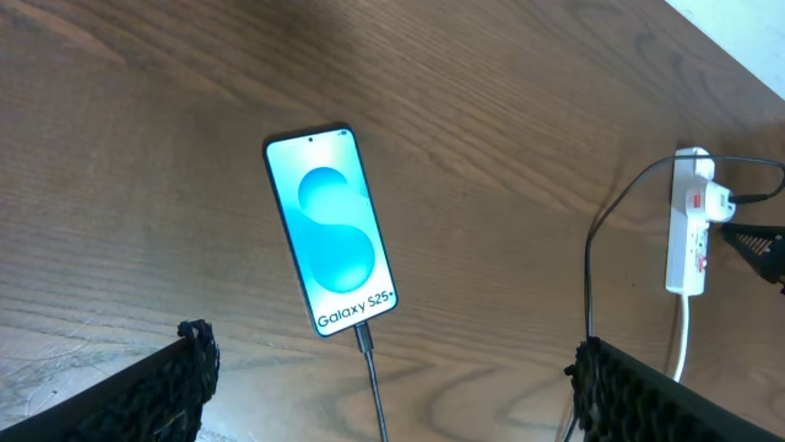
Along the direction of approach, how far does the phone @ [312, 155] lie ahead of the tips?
Around 22.8 cm to go.

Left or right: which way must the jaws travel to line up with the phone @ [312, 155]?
Hmm, left.

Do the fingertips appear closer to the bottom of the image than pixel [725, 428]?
No.

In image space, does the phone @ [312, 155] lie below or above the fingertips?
In the image, the phone @ [312, 155] is above the fingertips.

